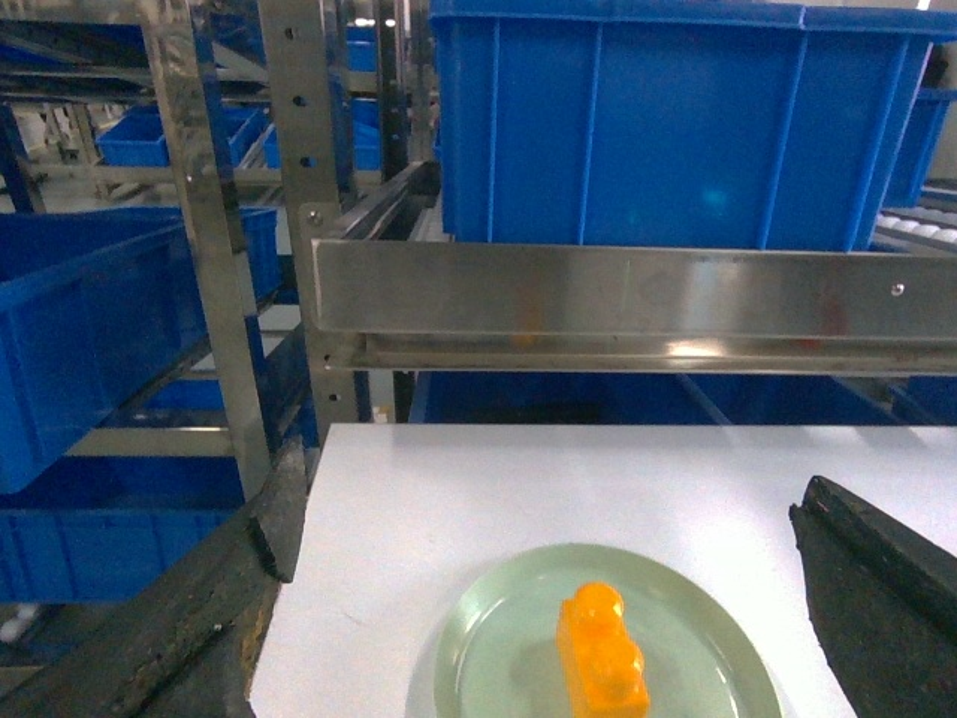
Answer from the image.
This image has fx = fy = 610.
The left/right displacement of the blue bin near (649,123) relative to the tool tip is 10.1 cm to the right.
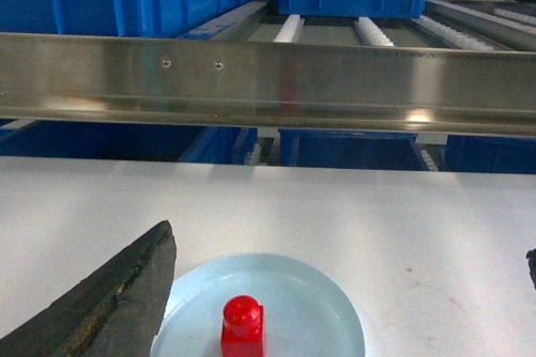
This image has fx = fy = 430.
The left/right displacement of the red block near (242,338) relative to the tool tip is 6.5 cm to the left.
